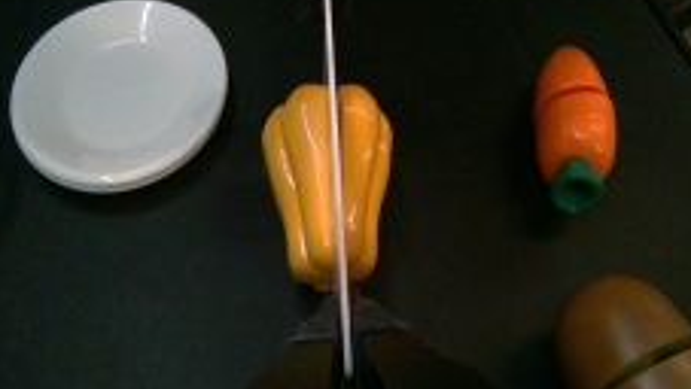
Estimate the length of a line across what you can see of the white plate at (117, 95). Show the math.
Real size ≈ 10.2 cm
Edge pixels: (13, 95), (223, 95)
Size in the image = 223 - 13 = 210 px
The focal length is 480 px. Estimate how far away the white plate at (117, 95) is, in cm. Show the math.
Depth = focal length × real size / size in the image = 480 × 10.2 / 210 = 23.3 cm
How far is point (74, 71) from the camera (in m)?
0.25
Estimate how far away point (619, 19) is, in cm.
32.8
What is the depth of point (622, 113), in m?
0.29
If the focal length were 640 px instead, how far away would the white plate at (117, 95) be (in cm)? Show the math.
Depth = focal length × real size / size in the image = 640 × 10.2 / 210 = 31.1 cm
